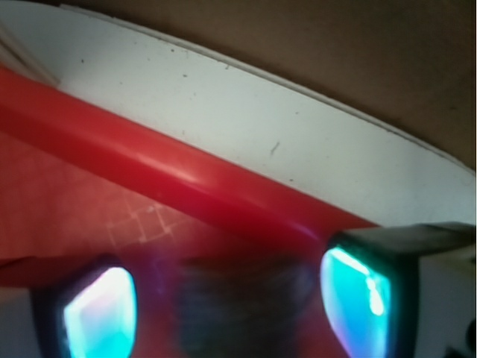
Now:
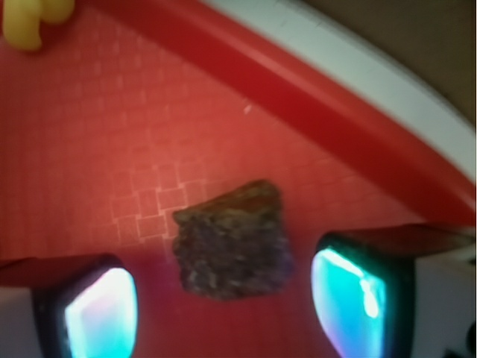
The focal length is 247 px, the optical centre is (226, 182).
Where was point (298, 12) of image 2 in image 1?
[202, 56]
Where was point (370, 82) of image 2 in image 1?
[302, 125]
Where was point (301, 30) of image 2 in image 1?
[208, 80]
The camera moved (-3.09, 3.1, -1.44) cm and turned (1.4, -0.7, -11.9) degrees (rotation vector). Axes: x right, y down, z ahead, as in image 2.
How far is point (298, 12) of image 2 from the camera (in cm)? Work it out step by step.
Match in image 1: (202, 56)
Lens distortion: too large to triangulate
Estimated depth ≈ 10.6 cm
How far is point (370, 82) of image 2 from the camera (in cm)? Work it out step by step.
Match in image 1: (302, 125)
Lens distortion: too large to triangulate
Estimated depth ≈ 10.3 cm
